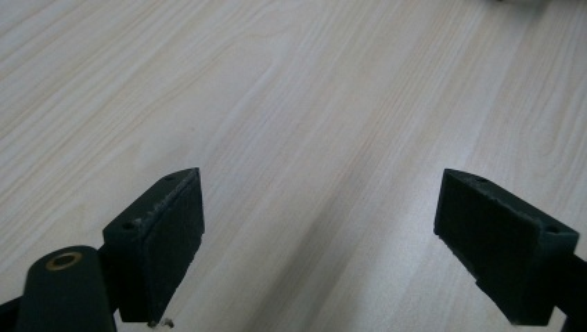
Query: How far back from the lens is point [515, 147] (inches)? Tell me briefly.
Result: Looking through the camera, point [515, 147] is about 6.6 inches away.
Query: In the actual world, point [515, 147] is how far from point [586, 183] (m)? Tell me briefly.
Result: In the real scene, point [515, 147] and point [586, 183] are separated by 0.040 meters, point to point.
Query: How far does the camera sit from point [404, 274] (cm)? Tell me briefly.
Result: The camera is separated from point [404, 274] by 14.2 centimeters.
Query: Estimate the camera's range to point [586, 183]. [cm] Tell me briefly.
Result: The distance between the lens and point [586, 183] is 16.3 centimeters.
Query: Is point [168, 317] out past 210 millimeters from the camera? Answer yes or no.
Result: No.
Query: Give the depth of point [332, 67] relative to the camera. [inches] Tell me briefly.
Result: The camera is separated from point [332, 67] by 7.1 inches.
